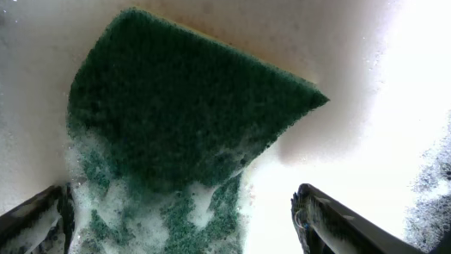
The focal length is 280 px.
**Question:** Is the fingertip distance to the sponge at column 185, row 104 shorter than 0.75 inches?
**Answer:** No.

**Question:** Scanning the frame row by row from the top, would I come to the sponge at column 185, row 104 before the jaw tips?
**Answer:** Yes.

